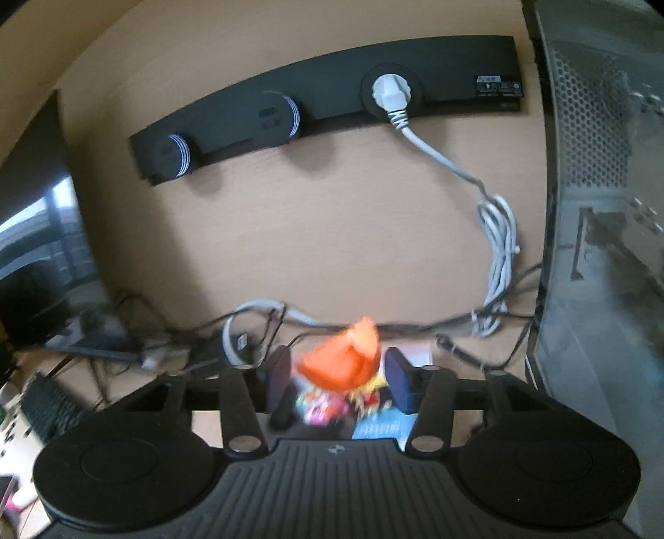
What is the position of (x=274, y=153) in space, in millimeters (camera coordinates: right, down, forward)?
(-73, -147, 340)

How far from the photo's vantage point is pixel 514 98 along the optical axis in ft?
0.799

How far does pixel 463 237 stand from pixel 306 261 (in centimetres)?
20.2

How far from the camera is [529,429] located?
53 millimetres

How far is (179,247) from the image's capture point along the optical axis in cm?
43.9

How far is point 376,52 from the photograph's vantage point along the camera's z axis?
0.247 metres

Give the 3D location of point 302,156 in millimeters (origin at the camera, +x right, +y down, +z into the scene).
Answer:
(-40, -141, 336)

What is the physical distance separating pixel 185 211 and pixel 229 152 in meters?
0.121

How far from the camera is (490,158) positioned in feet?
0.966

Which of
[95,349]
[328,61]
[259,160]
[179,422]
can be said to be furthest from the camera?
[95,349]

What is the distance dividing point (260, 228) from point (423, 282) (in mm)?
222

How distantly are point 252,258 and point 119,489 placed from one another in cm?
40.2

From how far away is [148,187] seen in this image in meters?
0.393

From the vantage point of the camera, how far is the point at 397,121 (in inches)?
9.15

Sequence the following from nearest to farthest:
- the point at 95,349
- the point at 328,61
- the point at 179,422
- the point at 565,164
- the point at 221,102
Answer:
1. the point at 179,422
2. the point at 565,164
3. the point at 328,61
4. the point at 221,102
5. the point at 95,349

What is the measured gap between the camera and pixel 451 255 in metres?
0.365

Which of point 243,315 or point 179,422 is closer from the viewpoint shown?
point 179,422

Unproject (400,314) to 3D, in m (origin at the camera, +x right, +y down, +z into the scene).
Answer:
(0.088, 0.049, 0.421)

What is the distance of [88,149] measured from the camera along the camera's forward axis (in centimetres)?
36.9

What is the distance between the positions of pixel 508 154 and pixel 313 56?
0.237 metres

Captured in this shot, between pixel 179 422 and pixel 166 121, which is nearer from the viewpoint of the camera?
pixel 179 422

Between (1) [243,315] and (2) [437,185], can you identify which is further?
(1) [243,315]

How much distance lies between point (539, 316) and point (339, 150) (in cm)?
29.0
